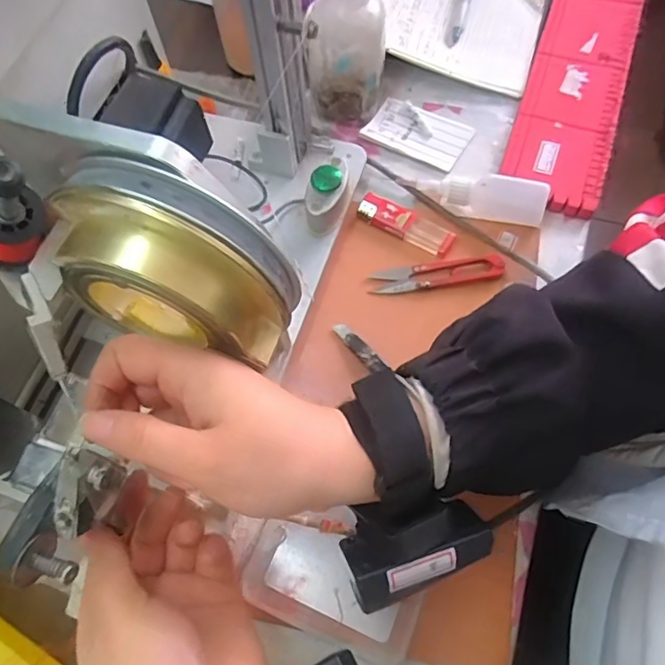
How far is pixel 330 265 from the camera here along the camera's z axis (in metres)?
0.428

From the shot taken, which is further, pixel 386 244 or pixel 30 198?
pixel 386 244

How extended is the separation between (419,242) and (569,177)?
133mm

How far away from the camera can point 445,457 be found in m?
0.241

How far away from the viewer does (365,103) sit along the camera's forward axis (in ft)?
1.579

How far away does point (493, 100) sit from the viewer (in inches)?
19.75

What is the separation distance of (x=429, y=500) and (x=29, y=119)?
0.242 m

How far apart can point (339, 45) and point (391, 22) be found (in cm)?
12.3

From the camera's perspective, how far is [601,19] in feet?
1.694

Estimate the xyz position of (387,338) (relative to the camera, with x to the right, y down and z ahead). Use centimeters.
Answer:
(4.1, 0.5, 40.4)

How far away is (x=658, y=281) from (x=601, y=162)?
244 millimetres

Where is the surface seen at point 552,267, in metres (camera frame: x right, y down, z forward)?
(0.169, -0.049, 0.421)

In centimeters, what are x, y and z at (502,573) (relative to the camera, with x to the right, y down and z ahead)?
(10.6, 15.0, 33.0)

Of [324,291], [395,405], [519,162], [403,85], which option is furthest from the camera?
[403,85]

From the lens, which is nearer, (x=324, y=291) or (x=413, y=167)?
(x=324, y=291)

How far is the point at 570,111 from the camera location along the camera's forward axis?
0.481 m

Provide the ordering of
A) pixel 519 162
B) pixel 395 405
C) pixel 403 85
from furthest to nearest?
pixel 403 85 > pixel 519 162 > pixel 395 405

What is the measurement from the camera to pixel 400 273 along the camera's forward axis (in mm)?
426

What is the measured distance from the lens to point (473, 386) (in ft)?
0.802

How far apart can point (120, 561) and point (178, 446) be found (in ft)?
0.251

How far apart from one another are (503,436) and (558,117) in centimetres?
35.0

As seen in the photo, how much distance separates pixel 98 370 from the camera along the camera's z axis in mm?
239

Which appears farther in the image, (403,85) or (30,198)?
(403,85)
